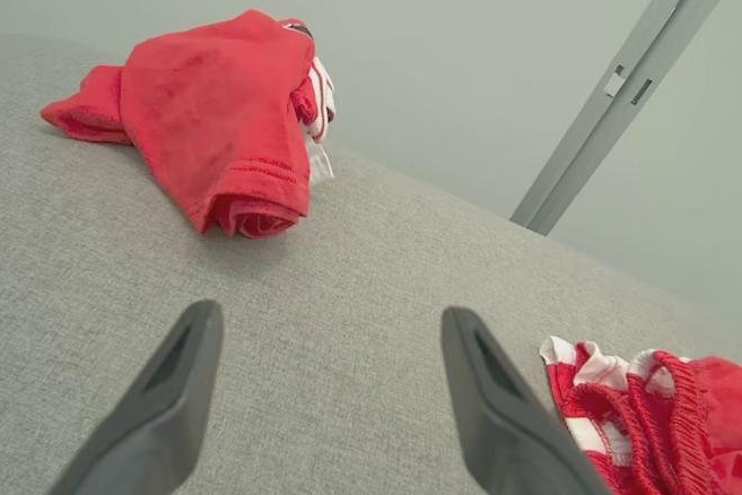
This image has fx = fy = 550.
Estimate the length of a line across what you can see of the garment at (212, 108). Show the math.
True span ≈ 11.2 cm
Edges: (158, 183), (276, 21)
Span in pixels = √((276 − 158)² + (183 − 21)²) = 200 px
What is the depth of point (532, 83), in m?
0.64
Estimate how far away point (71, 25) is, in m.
0.66
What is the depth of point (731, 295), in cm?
81.7
